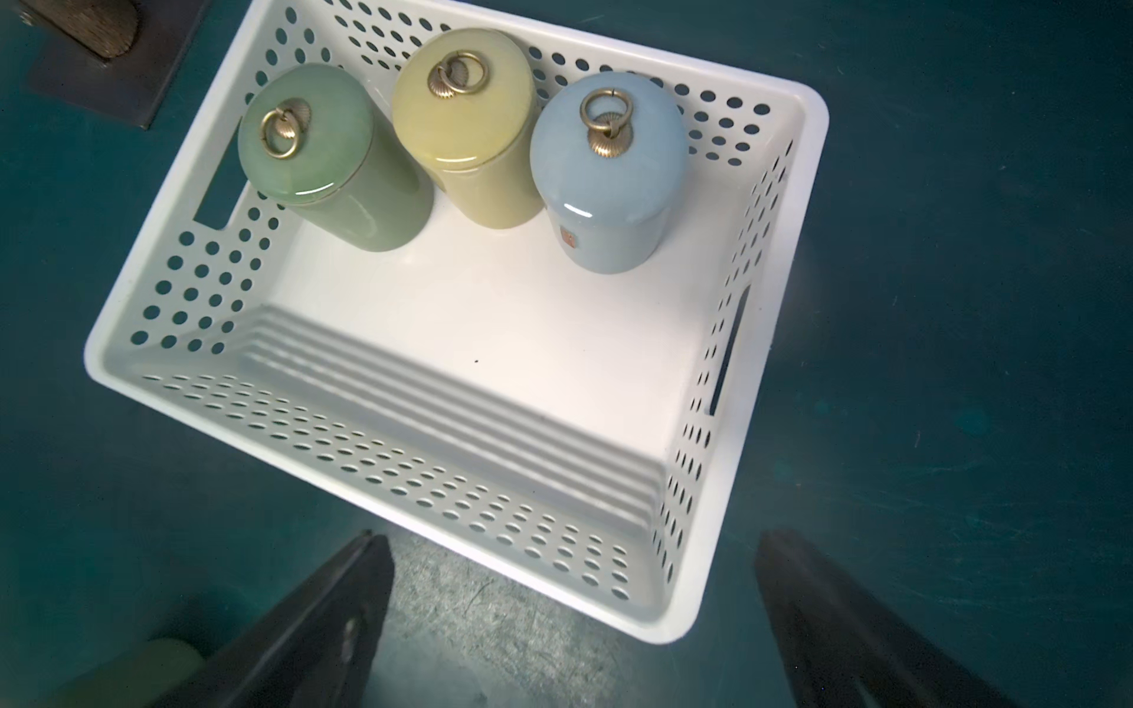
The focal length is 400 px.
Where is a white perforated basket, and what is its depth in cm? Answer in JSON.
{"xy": [505, 396], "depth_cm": 27.3}
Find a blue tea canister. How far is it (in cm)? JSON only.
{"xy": [608, 141], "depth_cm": 18.7}
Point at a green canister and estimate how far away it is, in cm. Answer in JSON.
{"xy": [324, 158], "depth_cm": 20.8}
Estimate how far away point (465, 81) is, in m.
0.20
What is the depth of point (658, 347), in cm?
26.9
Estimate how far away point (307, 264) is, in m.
0.30
